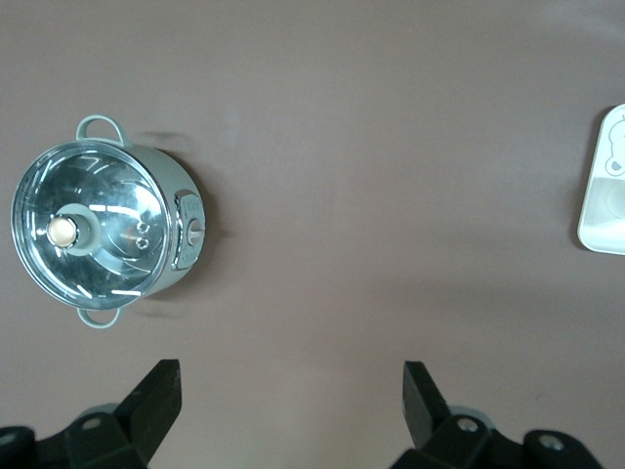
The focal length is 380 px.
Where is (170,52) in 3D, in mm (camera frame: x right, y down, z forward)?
(-239, -307, 618)

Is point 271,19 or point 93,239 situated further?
point 271,19

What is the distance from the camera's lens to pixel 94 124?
647mm

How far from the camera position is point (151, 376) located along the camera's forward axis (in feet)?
0.44

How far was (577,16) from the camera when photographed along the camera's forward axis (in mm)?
547

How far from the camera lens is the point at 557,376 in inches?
24.44

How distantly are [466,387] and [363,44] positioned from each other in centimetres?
58.6

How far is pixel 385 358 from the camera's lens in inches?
25.53

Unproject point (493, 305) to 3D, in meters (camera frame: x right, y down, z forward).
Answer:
(0.291, 0.109, 0.616)

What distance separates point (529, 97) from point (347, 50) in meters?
0.29

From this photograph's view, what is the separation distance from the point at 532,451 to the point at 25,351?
89.5 centimetres

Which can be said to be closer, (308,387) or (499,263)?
(499,263)

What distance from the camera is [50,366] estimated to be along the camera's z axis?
2.373 feet

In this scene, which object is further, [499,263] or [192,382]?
[192,382]

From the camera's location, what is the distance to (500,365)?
0.63 metres

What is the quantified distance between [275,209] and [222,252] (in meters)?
0.12

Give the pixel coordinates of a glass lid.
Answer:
(99, 223)

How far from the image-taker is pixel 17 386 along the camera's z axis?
0.74 meters
